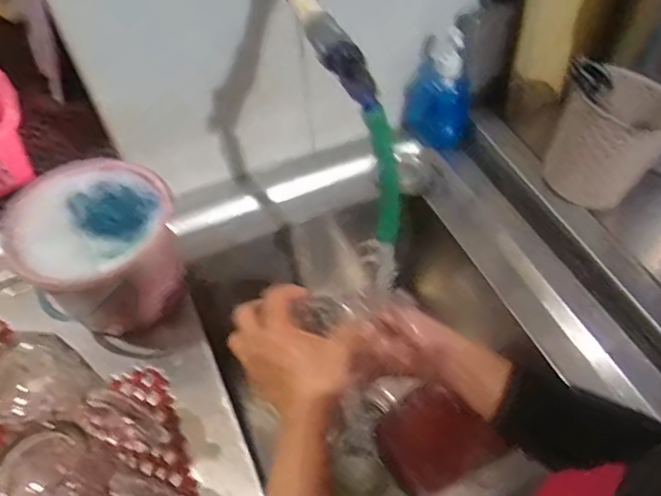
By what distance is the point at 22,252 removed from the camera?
0.602 m

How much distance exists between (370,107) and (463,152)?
40.1cm

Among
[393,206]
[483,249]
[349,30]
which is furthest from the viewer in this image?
[349,30]

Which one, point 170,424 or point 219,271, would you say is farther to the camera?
point 219,271

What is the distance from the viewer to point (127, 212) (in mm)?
647

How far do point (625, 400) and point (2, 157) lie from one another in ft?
2.755

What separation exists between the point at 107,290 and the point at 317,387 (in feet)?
0.936

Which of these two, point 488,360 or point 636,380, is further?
point 636,380

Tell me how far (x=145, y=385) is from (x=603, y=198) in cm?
61.5

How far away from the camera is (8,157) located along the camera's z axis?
80.8 centimetres

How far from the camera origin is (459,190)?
0.826m

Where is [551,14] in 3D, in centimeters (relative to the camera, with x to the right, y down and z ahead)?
(32.9, -34.8, 82.9)

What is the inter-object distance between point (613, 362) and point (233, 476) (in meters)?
0.443

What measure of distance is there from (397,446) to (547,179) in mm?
432

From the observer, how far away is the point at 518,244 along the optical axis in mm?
754

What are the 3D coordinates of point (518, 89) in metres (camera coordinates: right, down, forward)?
(0.293, -0.246, 0.868)

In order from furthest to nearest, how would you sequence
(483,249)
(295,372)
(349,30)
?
(349,30) → (483,249) → (295,372)

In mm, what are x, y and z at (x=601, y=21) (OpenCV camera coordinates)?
(413, -344, 841)

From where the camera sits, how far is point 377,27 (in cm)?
110.7

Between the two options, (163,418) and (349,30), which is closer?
(163,418)

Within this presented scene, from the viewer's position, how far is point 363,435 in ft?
2.706

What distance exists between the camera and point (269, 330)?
48.1 centimetres

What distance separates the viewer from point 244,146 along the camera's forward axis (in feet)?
2.575
